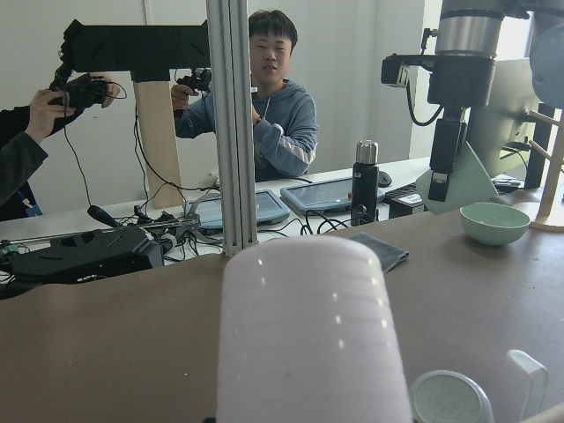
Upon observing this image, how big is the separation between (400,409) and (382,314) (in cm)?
2.7

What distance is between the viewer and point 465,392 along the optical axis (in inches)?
11.43

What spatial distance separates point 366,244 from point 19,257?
0.673m

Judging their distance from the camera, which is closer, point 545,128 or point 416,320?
point 416,320

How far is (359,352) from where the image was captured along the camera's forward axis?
0.115 metres

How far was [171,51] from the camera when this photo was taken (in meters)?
1.184

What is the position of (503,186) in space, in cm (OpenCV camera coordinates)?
(70.2, -8.8, 130.0)

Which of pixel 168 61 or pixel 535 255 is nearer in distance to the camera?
pixel 535 255

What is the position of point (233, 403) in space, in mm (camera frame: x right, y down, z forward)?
(-14, 54, 116)

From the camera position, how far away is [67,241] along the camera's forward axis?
84.5 centimetres

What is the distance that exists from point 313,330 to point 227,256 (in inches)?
27.51

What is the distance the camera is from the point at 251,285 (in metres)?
0.130

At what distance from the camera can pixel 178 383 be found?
512 mm

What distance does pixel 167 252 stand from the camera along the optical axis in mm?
1049

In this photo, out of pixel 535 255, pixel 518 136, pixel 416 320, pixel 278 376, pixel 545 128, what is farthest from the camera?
pixel 518 136

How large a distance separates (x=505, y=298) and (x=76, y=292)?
0.718 meters

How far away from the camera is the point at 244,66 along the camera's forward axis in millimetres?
683

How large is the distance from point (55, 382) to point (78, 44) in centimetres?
91.1

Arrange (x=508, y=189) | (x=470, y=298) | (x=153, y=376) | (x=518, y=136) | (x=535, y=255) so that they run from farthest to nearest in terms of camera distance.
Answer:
(x=508, y=189)
(x=518, y=136)
(x=535, y=255)
(x=470, y=298)
(x=153, y=376)

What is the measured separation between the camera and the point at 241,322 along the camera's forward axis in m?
0.125

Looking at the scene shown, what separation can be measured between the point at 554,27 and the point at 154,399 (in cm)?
63.3

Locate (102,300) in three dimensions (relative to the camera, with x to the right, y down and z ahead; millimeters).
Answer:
(-299, 143, 682)

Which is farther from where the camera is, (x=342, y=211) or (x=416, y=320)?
(x=342, y=211)
